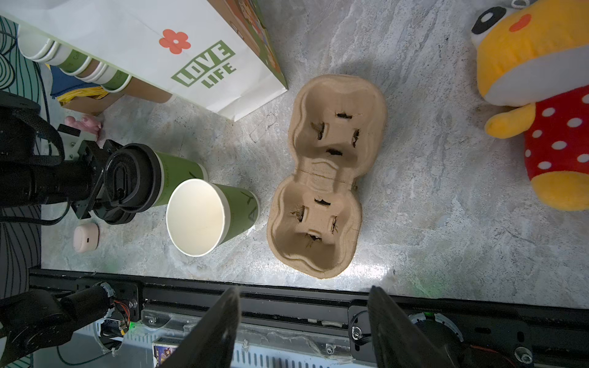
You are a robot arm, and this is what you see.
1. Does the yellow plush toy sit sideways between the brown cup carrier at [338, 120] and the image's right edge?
Yes
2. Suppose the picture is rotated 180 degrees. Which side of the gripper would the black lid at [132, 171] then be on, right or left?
Right
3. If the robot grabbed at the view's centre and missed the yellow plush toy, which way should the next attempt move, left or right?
Right
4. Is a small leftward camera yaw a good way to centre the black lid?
Yes
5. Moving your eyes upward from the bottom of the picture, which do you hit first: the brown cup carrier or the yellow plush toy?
The brown cup carrier
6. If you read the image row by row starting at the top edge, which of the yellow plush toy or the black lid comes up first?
The yellow plush toy
